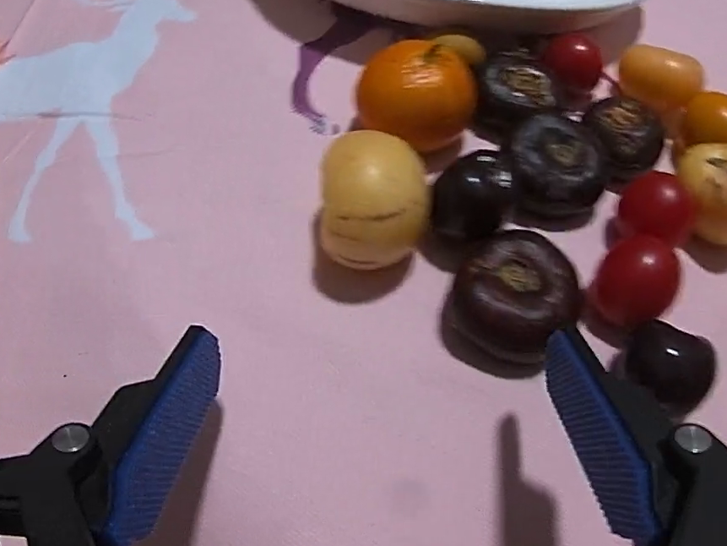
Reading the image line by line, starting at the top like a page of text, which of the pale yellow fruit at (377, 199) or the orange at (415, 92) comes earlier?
the orange

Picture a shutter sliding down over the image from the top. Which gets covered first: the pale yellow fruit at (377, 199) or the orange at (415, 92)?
the orange

